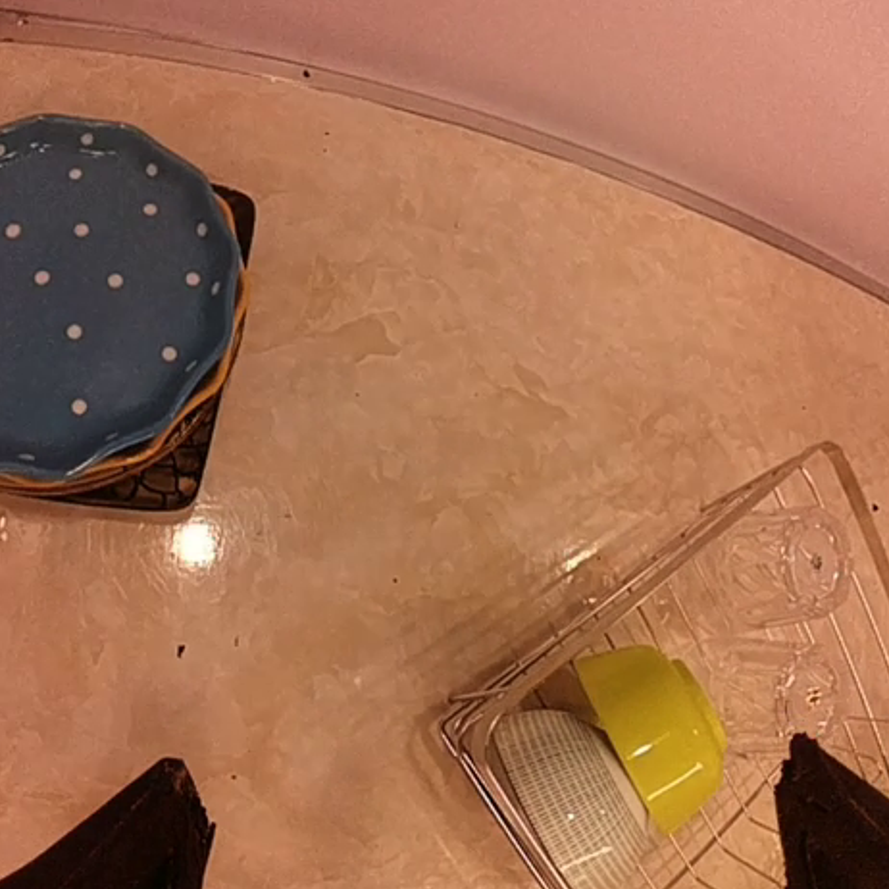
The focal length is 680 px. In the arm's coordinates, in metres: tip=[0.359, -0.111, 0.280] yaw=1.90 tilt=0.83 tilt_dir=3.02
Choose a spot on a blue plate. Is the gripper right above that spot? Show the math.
Blue plate: at (50, 268)
Going straight down, the gripper lands at: (259, 688)
Gap right in the image: about -0.128 m
Gap up in the image: about 0.193 m
Image right, in the arm's axes = (cos(yaw), sin(yaw)) = (cos(1.90), sin(1.90)) = (-0.323, 0.946)
Image up, in the arm's axes = (-sin(yaw), cos(yaw)) = (-0.946, -0.323)
Move = gap right * image right + gap up * image up = -0.128 * (-0.323, 0.946) + 0.193 * (-0.946, -0.323) = (-0.141, -0.183) m
Goal = tip + move = (0.359, -0.111) + (-0.141, -0.183) = (0.218, -0.294) m
Distance to move = sqrt((-0.141)^2 + (-0.183)^2) = 0.231 m
Lined up (within 0.02 m)? 0.231 >= 0.02, so no
